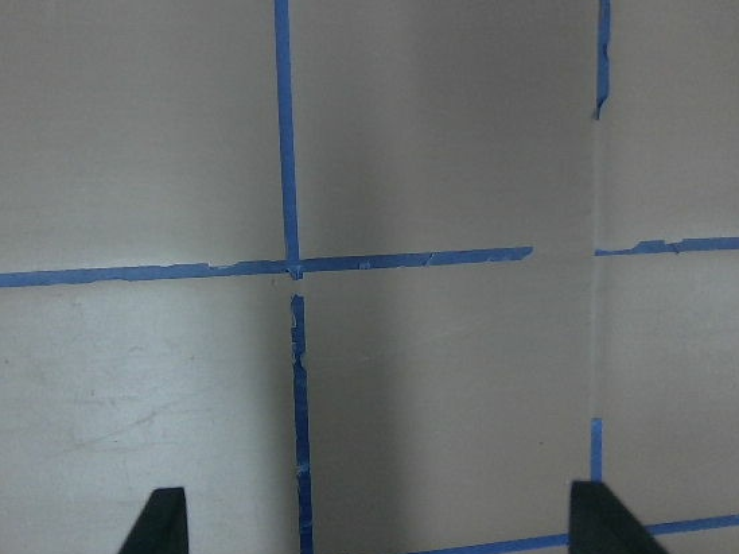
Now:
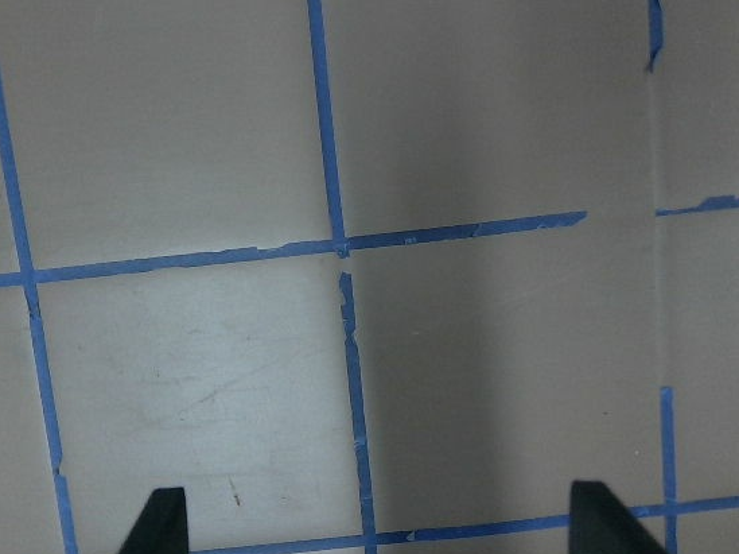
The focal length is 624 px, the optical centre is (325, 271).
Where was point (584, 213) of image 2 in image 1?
[530, 249]
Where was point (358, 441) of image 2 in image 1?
[301, 467]
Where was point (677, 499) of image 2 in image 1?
hidden
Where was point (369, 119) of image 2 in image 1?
[331, 141]
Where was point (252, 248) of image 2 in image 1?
[202, 265]
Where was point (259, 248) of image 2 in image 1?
[210, 265]
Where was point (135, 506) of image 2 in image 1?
[57, 534]
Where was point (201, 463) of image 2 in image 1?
[133, 488]
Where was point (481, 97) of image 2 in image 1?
[440, 129]
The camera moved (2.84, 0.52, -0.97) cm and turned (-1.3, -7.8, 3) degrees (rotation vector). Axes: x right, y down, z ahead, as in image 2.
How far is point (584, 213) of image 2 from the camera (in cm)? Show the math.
In image 1: (530, 249)
Lens distortion: small
With the camera's turn undone = (530, 249) rotated by (1.3, 7.8, -3) degrees = (628, 220)
Parallax in x = 628 - 584 = 44 px
Pixels from centre = 628 - 325 = 303 px
Depth = (focal length * move right - pixels from centre * move ahead) / parallax = (624 * 2.84 - 303 * (-0.97)) / 44 = (1772.16 - (-293.91)) / 44 = 2066.07 / 44 = 47.0 cm
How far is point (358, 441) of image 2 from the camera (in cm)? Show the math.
In image 1: (301, 467)
Lens distortion: small
With the camera's turn undone = (301, 467) rotated by (1.3, 7.8, -3) degrees = (396, 451)
Parallax in x = 396 - 358 = 38 px
Pixels from centre = 396 - 325 = 71 px
Depth = (focal length * move right - pixels from centre * move ahead) / parallax = (624 * 2.84 - 71 * (-0.97)) / 38 = (1772.16 - (-68.87)) / 38 = 1841.03 / 38 = 48.4 cm
